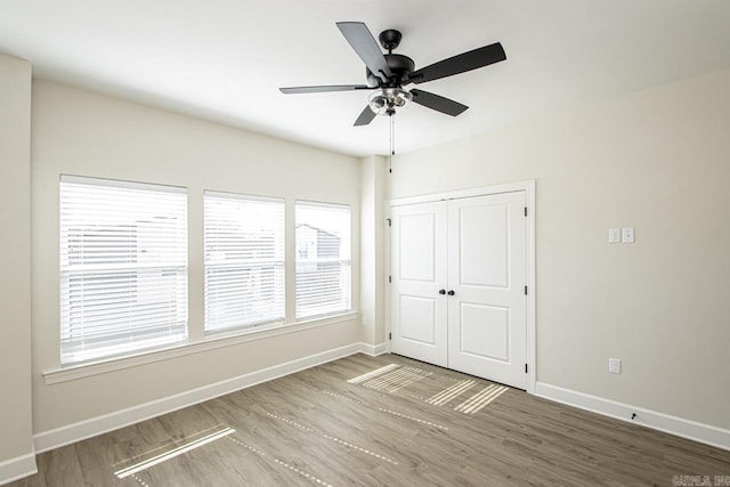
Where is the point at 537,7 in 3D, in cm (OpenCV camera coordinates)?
(91, -125, 191)

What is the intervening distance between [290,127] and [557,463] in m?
3.66

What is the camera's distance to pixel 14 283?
239cm

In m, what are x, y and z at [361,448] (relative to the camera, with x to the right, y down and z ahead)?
(-0.03, 1.51, 2.65)

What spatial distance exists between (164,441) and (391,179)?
12.3ft

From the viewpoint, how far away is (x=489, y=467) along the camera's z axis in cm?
245

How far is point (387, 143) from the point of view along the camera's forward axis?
431 centimetres

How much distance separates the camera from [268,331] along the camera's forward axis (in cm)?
401

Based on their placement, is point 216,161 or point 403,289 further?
point 403,289

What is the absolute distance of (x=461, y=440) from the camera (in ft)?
9.05

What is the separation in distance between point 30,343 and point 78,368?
442 mm

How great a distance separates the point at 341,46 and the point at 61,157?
2.29 metres

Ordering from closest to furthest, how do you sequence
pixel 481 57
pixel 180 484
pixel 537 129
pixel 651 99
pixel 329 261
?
pixel 481 57, pixel 180 484, pixel 651 99, pixel 537 129, pixel 329 261

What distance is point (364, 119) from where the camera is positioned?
272cm

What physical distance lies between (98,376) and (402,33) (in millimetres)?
3374

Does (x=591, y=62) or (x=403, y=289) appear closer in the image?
(x=591, y=62)

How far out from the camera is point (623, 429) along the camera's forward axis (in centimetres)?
290

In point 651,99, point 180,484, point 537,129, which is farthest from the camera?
point 537,129

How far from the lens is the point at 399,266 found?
191 inches

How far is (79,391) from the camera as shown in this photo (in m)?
2.79

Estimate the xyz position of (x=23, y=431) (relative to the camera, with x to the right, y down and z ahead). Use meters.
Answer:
(-2.27, 1.25, 2.39)

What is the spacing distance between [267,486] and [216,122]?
3.16 m

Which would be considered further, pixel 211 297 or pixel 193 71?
pixel 211 297
